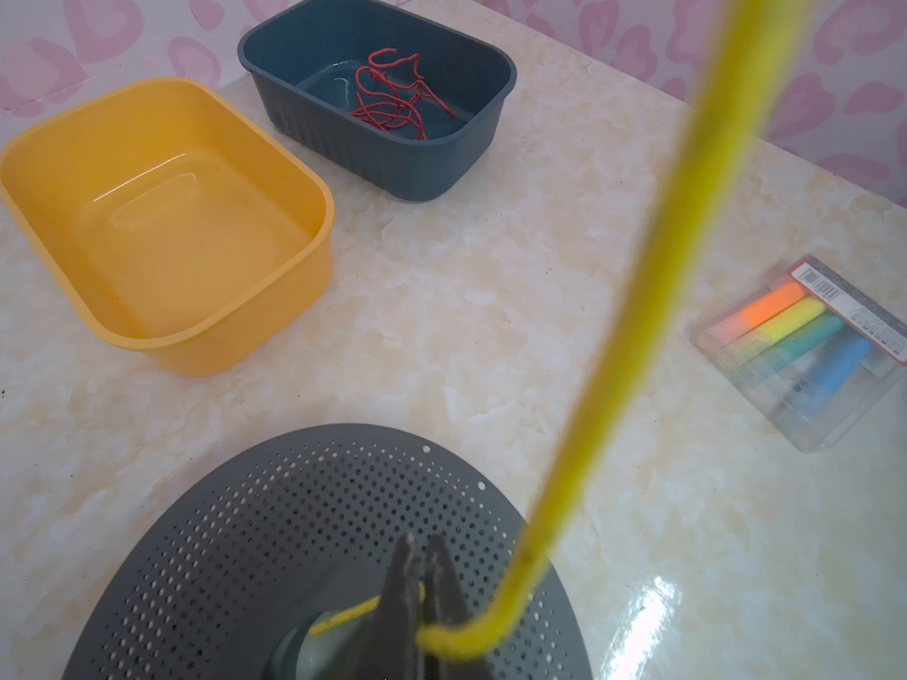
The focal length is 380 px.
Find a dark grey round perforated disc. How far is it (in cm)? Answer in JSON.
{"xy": [268, 548], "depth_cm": 16.2}
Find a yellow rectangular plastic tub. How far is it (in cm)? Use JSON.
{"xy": [174, 218], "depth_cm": 33.4}
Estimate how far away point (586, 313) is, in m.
0.302
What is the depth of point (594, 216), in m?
0.352
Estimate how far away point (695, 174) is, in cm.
6.0
